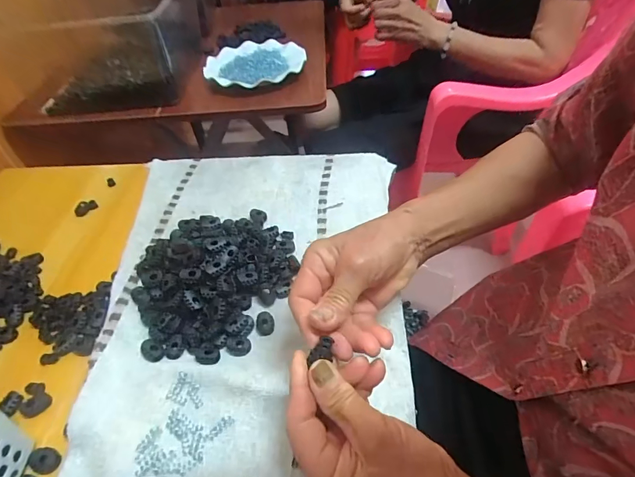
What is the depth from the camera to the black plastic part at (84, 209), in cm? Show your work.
Edge pixels: (74, 214), (95, 201)
Real span across the line of sight ≈ 3.4 cm
Span in pixels = √((95 − 74)² + (214 − 201)²) = 25 px
Focal length ≈ 380 px
Distance = focal length × real span ÷ span in pixels = 380 × 3.4 ÷ 25 = 51.7 cm
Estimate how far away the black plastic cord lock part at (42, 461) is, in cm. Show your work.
Edge pixels: (27, 461), (61, 461)
Real span across the line of sight ≈ 2.7 cm
Span in pixels = 61 − 27 = 34 px
Distance = focal length × real span ÷ span in pixels = 380 × 2.7 ÷ 34 = 30.2 cm
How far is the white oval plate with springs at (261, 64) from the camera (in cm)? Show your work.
Edge pixels: (203, 75), (305, 53)
Real span across the line of sight ≈ 19.8 cm
Span in pixels = √((305 − 203)² + (75 − 53)²) = 104 px
Distance = focal length × real span ÷ span in pixels = 380 × 19.8 ÷ 104 = 72.3 cm
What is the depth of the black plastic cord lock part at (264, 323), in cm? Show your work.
Edge pixels: (265, 311), (265, 336)
Real span across the line of sight ≈ 2.4 cm
Span in pixels = 336 − 311 = 25 px
Distance = focal length × real span ÷ span in pixels = 380 × 2.4 ÷ 25 = 36.5 cm
